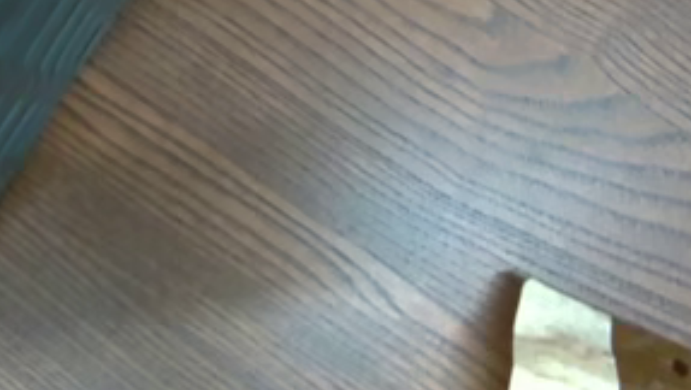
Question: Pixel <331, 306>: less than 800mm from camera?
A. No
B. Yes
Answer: B

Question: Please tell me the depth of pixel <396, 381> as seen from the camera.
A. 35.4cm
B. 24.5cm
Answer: A

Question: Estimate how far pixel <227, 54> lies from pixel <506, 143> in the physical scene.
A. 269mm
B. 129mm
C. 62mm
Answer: B

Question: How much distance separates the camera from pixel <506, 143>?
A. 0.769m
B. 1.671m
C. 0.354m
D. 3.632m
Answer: C

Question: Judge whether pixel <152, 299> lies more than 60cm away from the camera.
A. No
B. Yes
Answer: A

